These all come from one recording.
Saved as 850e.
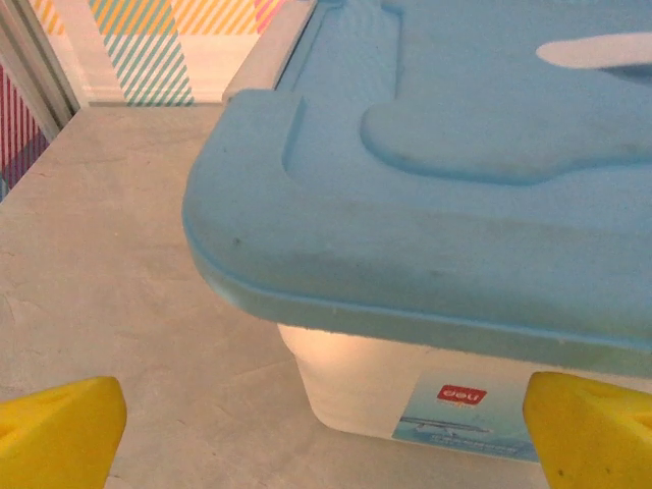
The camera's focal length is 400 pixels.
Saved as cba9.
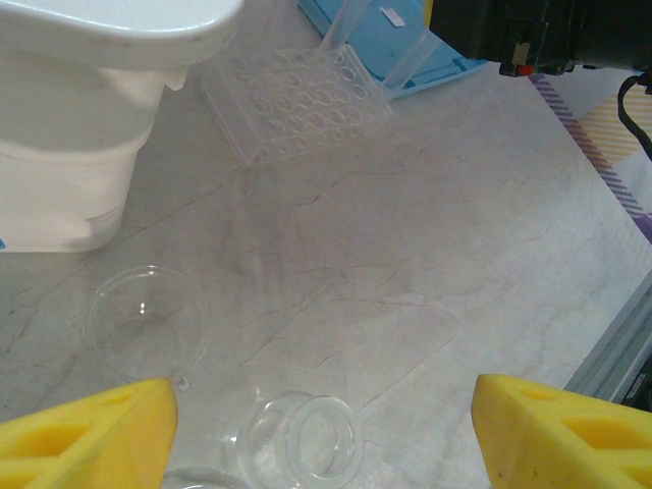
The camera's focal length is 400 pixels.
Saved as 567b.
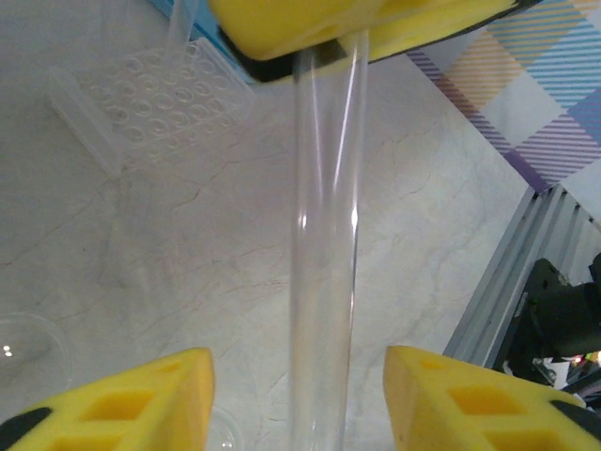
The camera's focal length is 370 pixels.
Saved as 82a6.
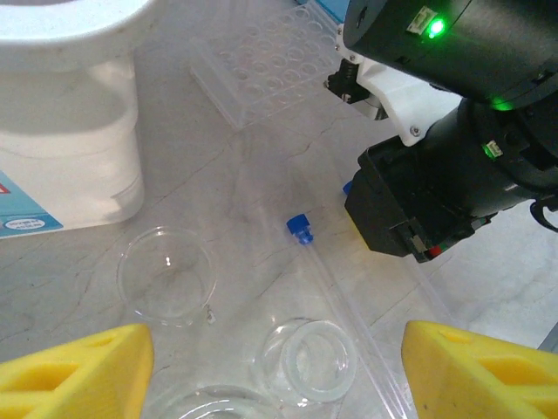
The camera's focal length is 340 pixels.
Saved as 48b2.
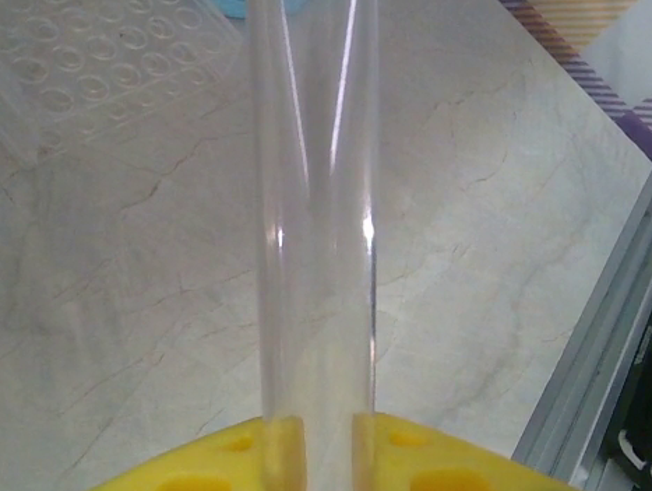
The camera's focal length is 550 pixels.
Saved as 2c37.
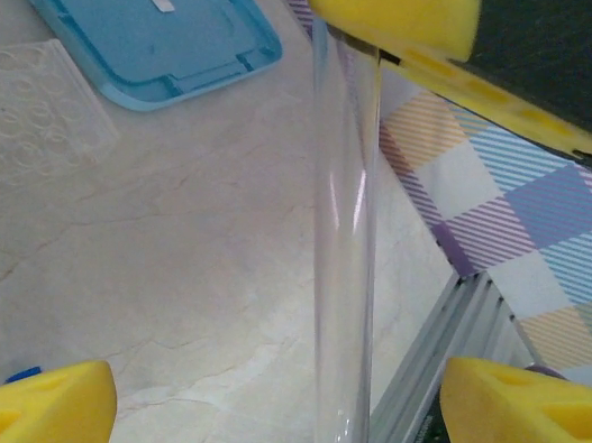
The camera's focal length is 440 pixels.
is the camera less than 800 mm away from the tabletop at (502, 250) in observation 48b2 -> Yes
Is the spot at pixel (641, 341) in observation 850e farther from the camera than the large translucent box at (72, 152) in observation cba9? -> No
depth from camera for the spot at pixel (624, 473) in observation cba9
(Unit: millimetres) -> 54 mm
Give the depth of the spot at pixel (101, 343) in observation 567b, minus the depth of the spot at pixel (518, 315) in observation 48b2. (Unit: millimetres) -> -149 mm
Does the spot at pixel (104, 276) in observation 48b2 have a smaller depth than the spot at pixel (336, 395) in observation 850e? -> No
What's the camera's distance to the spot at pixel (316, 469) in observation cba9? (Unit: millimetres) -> 224 mm
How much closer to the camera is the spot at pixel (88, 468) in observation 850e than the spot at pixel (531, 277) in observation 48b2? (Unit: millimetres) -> 304 mm
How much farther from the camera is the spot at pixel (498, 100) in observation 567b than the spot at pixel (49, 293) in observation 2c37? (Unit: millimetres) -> 359 mm
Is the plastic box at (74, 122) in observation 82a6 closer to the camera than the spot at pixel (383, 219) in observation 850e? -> No
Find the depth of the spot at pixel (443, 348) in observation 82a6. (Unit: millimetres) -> 73 mm
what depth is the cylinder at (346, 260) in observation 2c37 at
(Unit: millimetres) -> 104 mm
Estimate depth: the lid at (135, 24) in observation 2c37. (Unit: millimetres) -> 358 mm
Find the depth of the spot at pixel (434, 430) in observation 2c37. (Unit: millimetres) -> 403 mm
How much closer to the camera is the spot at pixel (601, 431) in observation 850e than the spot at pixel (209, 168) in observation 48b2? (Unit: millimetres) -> 230 mm
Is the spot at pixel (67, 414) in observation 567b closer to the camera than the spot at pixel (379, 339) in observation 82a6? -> Yes
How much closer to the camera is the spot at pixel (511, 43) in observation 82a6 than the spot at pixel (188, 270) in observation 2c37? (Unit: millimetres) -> 199 mm
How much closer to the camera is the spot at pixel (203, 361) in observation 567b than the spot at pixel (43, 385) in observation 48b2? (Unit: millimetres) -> 131 mm
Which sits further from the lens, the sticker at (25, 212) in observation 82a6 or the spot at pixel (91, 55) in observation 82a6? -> The sticker at (25, 212) in observation 82a6
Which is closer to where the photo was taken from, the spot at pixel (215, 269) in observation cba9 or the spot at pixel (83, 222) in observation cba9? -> The spot at pixel (83, 222) in observation cba9
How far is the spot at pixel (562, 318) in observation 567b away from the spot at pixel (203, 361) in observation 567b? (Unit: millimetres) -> 393 mm
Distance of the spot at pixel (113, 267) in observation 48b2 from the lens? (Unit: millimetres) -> 250 mm
